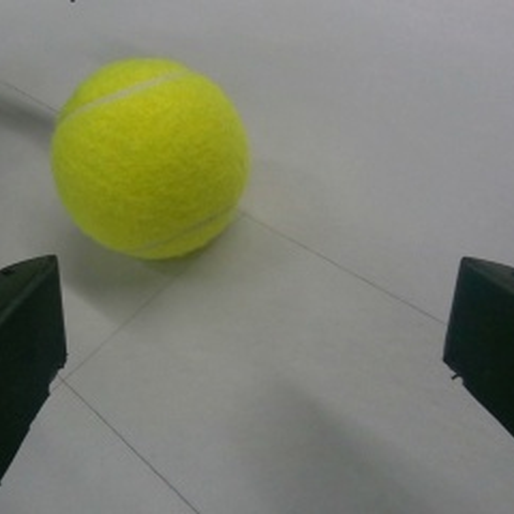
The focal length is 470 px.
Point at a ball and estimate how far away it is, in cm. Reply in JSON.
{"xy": [150, 157], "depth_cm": 13.1}
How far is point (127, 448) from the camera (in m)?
0.13
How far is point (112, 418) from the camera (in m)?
0.14
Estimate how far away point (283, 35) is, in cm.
28.2
